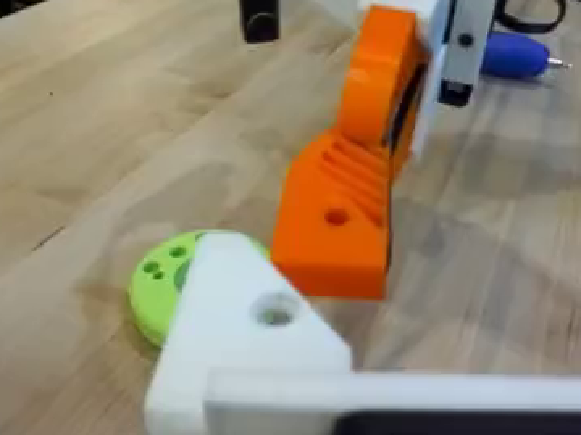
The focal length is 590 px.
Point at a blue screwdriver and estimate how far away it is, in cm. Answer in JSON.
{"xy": [515, 55], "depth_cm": 62.2}
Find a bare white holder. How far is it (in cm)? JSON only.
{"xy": [244, 339], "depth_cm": 10.3}
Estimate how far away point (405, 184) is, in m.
0.479
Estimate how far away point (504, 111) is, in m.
0.589
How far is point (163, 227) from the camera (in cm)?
41.6
